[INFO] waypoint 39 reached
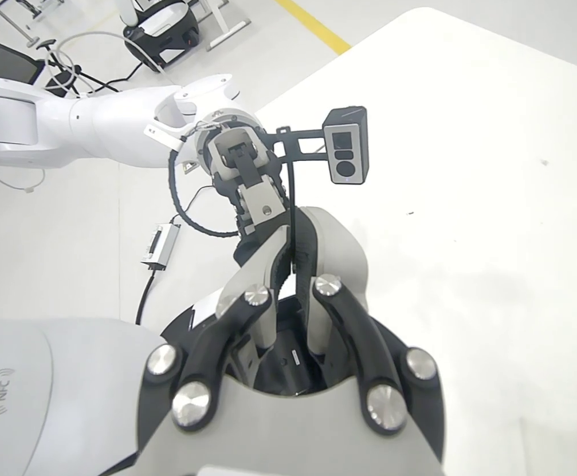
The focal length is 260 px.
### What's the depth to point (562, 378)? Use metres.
0.298 m

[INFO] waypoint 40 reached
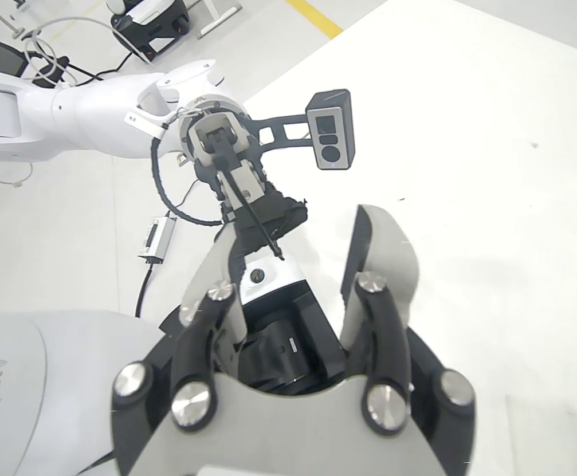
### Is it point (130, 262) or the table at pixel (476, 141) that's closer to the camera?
the table at pixel (476, 141)

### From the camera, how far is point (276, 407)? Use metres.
0.062 m

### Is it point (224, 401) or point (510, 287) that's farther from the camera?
point (510, 287)

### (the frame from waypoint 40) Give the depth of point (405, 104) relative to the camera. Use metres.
0.488 m

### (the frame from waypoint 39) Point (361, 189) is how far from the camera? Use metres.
0.477 m

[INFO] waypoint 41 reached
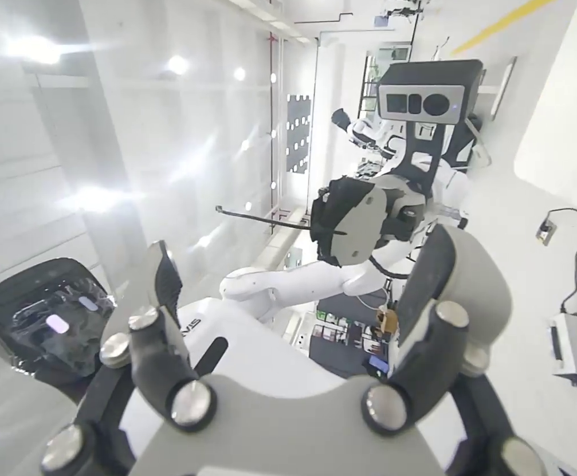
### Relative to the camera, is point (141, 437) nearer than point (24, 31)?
yep

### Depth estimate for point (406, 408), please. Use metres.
0.064 m

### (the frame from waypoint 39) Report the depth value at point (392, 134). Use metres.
0.501 m

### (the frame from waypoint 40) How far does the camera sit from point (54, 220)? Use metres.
2.020 m

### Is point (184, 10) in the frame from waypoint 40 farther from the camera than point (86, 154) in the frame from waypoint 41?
nope

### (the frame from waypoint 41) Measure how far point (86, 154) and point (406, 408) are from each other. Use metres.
5.194 m

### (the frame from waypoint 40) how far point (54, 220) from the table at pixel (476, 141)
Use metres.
2.681 m

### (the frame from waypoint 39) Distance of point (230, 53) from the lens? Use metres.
2.162 m

